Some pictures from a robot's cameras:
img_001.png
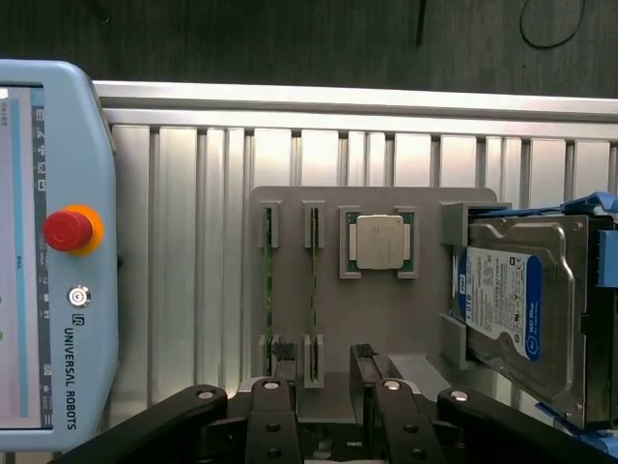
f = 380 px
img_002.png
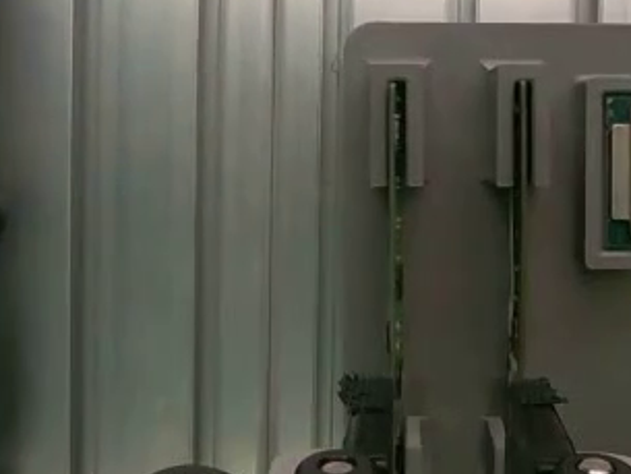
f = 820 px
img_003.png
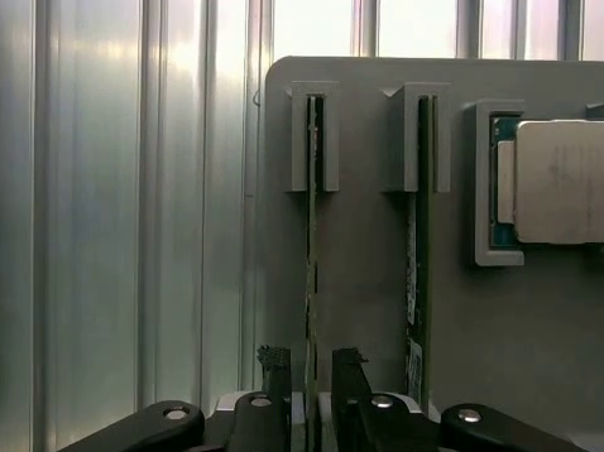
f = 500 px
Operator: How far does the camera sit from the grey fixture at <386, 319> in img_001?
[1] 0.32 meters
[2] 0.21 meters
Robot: [1] 0.32 meters
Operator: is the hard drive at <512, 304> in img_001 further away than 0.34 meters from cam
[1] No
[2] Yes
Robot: [1] No
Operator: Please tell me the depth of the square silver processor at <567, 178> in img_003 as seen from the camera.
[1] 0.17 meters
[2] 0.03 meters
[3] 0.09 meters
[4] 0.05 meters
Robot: [1] 0.17 meters
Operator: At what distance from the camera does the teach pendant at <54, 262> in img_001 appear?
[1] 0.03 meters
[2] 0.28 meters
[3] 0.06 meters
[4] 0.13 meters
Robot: [2] 0.28 meters
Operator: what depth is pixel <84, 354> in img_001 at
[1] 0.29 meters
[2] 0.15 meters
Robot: [1] 0.29 meters
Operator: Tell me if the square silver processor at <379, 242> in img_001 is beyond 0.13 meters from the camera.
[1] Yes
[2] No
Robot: [1] Yes
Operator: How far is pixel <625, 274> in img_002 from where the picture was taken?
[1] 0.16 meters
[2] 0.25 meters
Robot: [2] 0.25 meters
